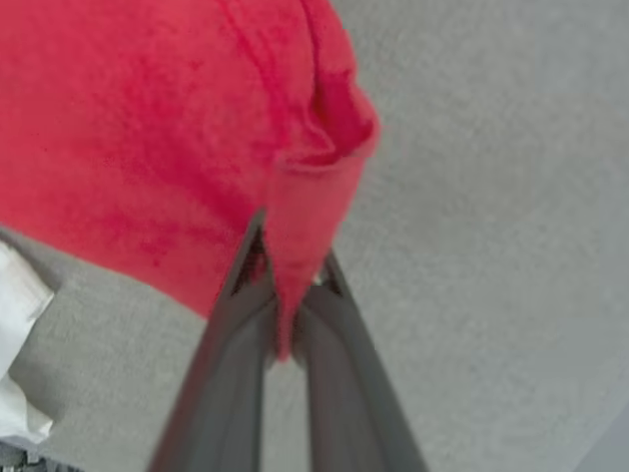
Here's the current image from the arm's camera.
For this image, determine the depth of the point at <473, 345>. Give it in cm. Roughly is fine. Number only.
26
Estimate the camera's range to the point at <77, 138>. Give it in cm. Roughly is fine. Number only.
18
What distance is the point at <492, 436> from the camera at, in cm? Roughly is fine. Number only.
28
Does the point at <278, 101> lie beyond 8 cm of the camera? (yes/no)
Yes
